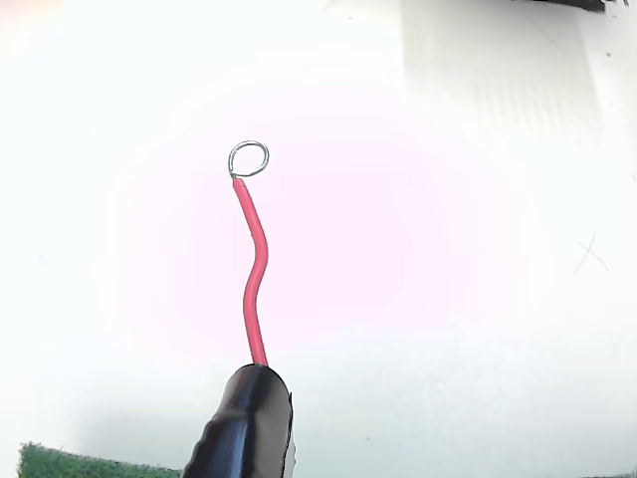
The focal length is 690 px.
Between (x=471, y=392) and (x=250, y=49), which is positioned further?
(x=250, y=49)

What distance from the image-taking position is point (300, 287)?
21.1cm

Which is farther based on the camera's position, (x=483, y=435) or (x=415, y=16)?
(x=415, y=16)

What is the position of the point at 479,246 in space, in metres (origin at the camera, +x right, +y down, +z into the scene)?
(0.045, 0.001, 0.215)

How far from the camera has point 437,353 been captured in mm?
201

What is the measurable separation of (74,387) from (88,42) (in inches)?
5.73

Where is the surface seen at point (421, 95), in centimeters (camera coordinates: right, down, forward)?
(3.0, -5.3, 24.2)

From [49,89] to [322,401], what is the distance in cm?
16.5

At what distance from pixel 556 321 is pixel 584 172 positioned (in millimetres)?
57

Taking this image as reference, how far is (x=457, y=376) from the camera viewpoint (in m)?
0.197

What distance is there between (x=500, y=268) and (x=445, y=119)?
58 millimetres

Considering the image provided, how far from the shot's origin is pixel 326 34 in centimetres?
25.5

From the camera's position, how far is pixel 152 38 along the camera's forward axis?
10.14 inches

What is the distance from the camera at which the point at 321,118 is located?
23.8cm

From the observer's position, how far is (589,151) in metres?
0.231

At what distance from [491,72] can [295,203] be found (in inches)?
3.60

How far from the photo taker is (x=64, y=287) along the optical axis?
21.1 centimetres

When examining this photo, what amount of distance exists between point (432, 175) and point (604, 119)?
0.243 ft

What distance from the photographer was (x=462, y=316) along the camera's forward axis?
0.674 ft

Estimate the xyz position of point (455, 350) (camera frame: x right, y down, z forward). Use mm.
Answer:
(35, 32, 201)

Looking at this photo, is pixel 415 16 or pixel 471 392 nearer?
pixel 471 392
